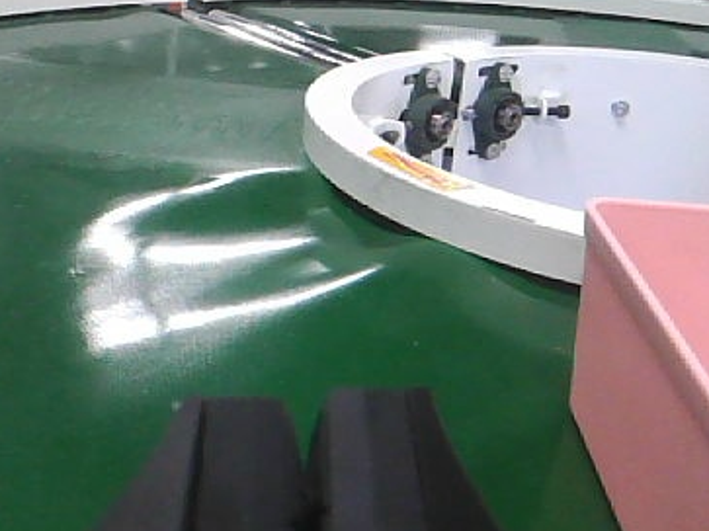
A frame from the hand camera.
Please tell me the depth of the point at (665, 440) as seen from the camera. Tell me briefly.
Looking through the camera, the point at (665, 440) is about 335 mm away.
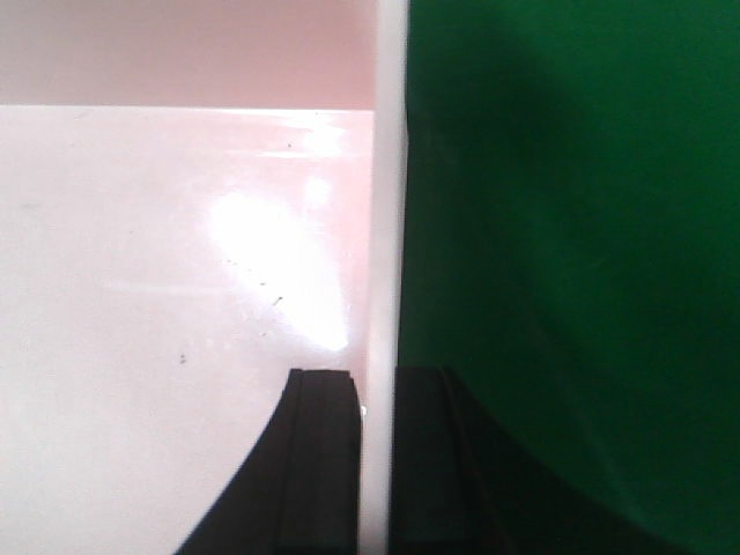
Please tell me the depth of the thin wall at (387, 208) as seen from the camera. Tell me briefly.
Looking through the camera, the thin wall at (387, 208) is about 99 mm away.
